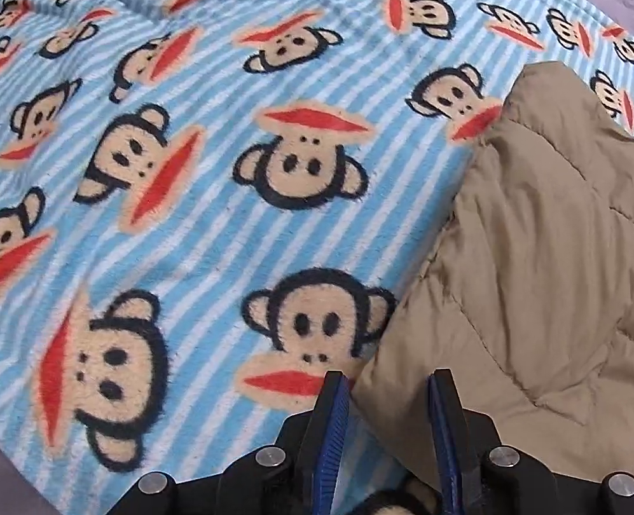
<question>What's the range from the camera to the surface at (318, 177)? Use a full sentence.</question>
<answer>The surface at (318, 177) lies at roughly 0.220 meters from the camera.</answer>
<question>Depth estimate for the monkey-print blue striped blanket at (162, 164), please. Use a full sentence.</question>
<answer>From the lens, the monkey-print blue striped blanket at (162, 164) is about 0.210 meters away.</answer>
<question>How far from the camera would you say the tan quilted jacket at (606, 292) is? Use a full sentence.</question>
<answer>From where the picture was taken, the tan quilted jacket at (606, 292) is about 0.144 meters away.</answer>
<question>The surface at (563, 343) — depth? Use a full sentence.</question>
<answer>The surface at (563, 343) sits 0.139 meters from the camera.</answer>
<question>I need the depth offset of the surface at (186, 337) relative to the surface at (560, 343), please. Use a full sentence.</question>
<answer>Along the optical axis, the surface at (186, 337) is offset behind the surface at (560, 343) by 0.034 meters.</answer>
<question>Give me the depth of the surface at (364, 343). Use a full sentence.</question>
<answer>The distance between the lens and the surface at (364, 343) is 0.187 meters.</answer>
<question>What's the camera depth reading for the surface at (494, 243)? Use a full sentence.</question>
<answer>From the lens, the surface at (494, 243) is about 0.153 meters away.</answer>
<question>From the camera, how far is the surface at (537, 401)? Use a full sentence.</question>
<answer>As far as I can tell, the surface at (537, 401) is 0.134 meters from the camera.</answer>
